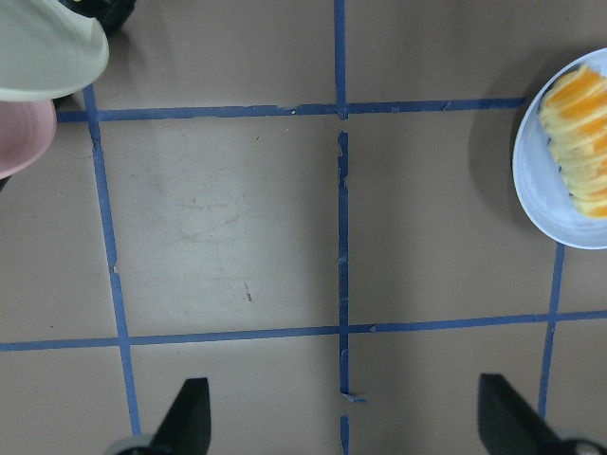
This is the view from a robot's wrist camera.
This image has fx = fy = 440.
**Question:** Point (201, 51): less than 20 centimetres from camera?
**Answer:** Nope

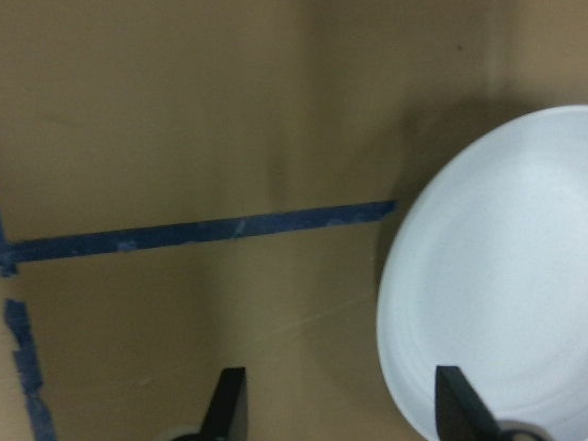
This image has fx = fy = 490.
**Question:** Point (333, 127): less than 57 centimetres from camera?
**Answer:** Yep

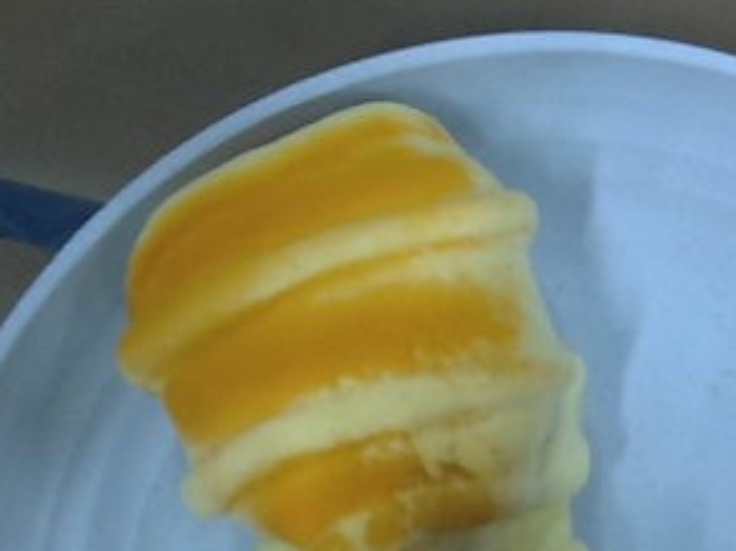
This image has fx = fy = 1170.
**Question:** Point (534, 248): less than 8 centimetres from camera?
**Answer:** Nope

